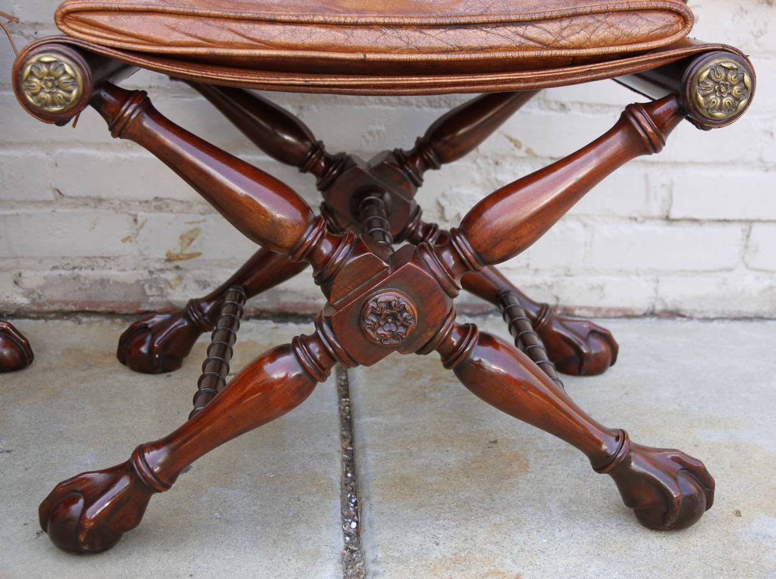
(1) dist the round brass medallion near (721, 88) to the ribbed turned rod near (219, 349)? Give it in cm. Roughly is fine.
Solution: Estimated: 50 cm.
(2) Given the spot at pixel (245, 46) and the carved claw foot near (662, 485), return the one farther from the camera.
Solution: The carved claw foot near (662, 485) lies farther out.
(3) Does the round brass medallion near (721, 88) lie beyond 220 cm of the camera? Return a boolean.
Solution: False
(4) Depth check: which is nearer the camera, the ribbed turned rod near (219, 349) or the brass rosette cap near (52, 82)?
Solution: Pretty sure it's the brass rosette cap.
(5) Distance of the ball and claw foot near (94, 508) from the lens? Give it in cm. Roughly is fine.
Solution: Maybe 92 cm.
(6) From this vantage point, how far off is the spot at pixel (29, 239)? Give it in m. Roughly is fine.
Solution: 1.39 m, roughly.
